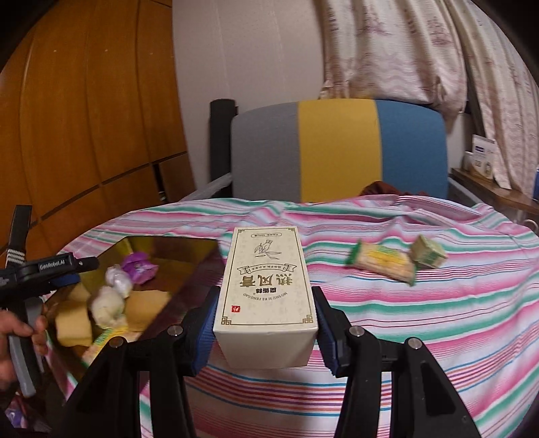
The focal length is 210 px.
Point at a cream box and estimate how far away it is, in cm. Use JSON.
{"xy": [264, 326], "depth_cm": 8.0}
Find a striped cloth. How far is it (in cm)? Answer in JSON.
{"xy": [287, 402], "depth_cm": 13.4}
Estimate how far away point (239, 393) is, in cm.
14.7
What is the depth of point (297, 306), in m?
0.088
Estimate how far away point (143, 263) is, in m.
0.307
